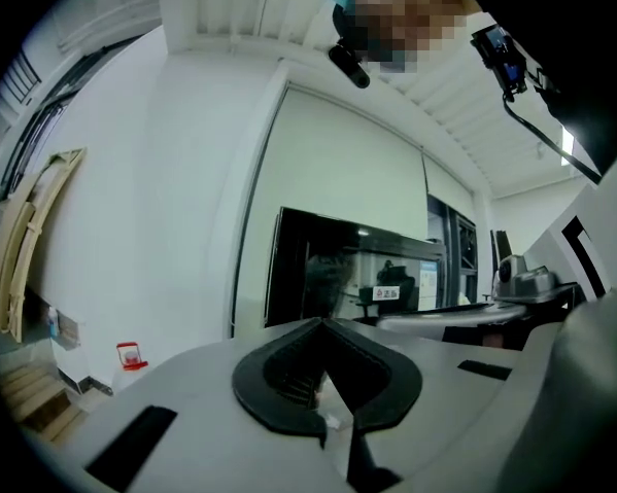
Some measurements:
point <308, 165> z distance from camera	102.9 cm
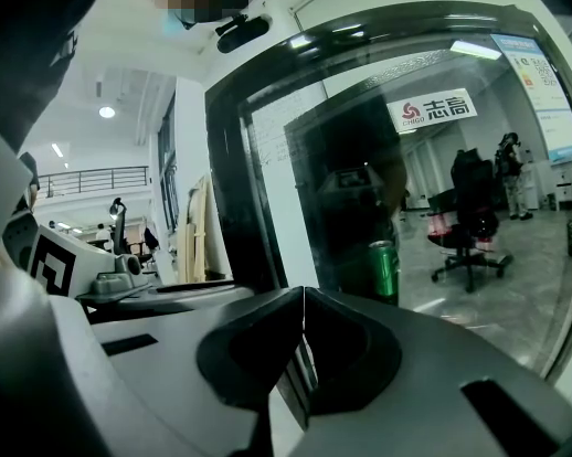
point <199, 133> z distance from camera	160.7 cm
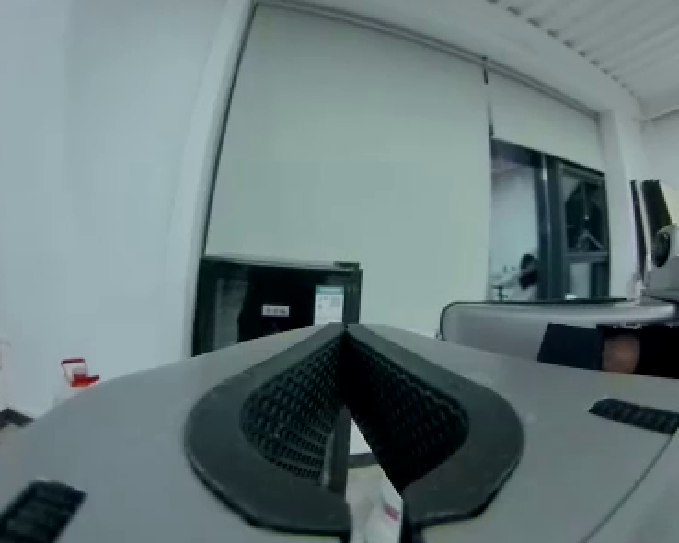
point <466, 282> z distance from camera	174.3 cm
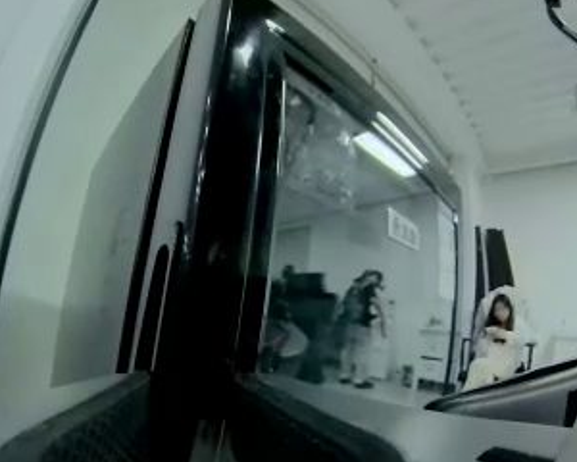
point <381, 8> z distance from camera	187.7 cm
